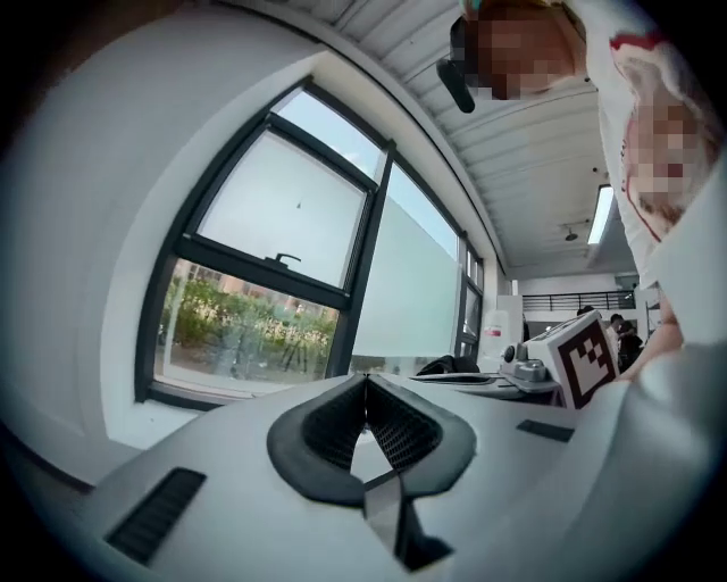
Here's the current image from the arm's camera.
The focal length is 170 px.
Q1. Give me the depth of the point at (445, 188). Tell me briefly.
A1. The distance from the camera to the point at (445, 188) is 1.73m.

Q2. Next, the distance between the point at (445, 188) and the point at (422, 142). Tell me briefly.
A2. The real-world distance between the point at (445, 188) and the point at (422, 142) is approximately 0.64m.

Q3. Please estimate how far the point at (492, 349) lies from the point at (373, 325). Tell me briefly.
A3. The distance from the point at (492, 349) to the point at (373, 325) is 1.26m.

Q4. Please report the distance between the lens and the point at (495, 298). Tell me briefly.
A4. The camera is separated from the point at (495, 298) by 2.61m.

